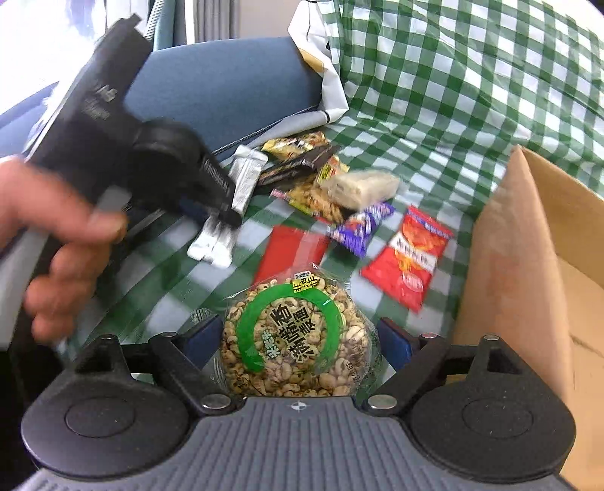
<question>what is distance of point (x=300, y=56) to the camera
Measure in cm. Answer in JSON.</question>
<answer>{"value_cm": 39.6}</answer>
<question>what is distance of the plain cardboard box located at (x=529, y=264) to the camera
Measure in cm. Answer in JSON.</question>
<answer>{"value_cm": 12.5}</answer>
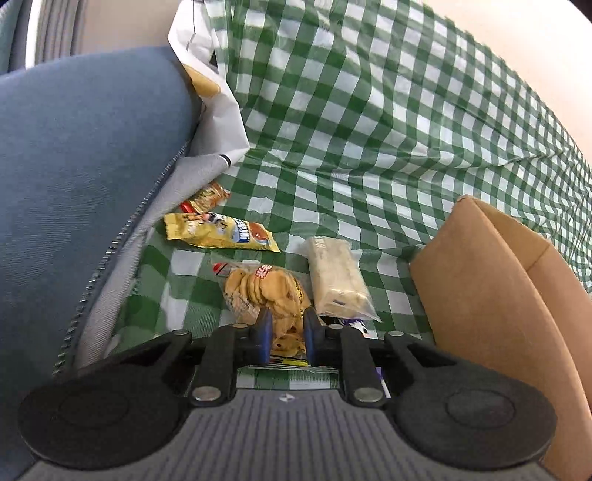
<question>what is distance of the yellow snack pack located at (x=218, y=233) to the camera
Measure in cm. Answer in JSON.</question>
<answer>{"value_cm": 25.5}</answer>
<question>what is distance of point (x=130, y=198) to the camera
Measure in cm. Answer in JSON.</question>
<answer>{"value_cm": 20.2}</answer>
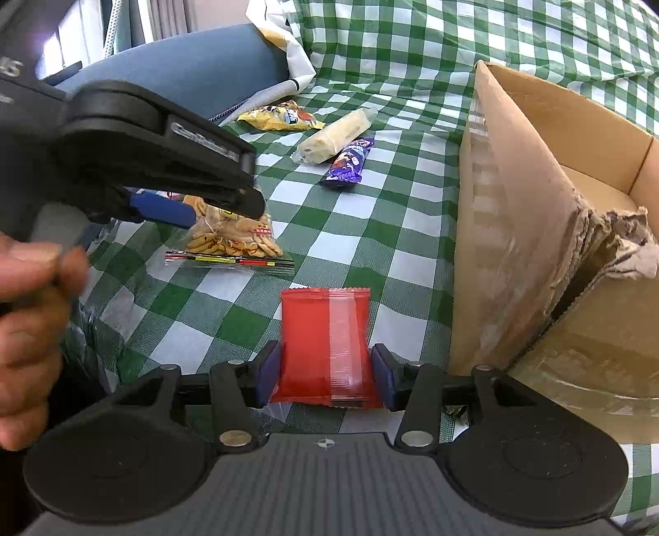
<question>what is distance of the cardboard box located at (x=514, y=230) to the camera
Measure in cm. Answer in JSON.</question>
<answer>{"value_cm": 10.0}</answer>
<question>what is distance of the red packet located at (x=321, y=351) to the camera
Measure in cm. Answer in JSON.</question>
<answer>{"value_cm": 13.4}</answer>
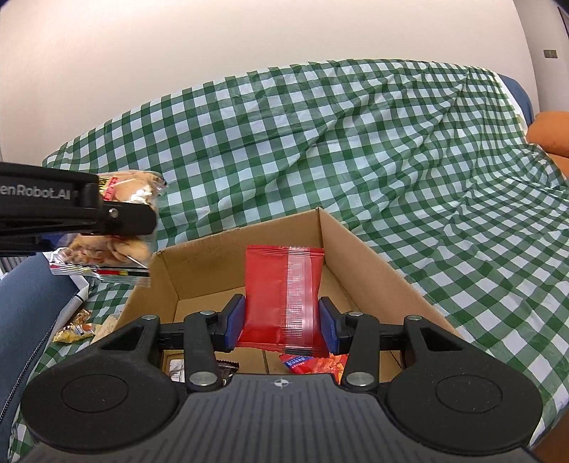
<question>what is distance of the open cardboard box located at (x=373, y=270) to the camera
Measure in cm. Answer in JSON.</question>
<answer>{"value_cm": 26.7}</answer>
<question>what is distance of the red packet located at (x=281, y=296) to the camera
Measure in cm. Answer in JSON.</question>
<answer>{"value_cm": 14.0}</answer>
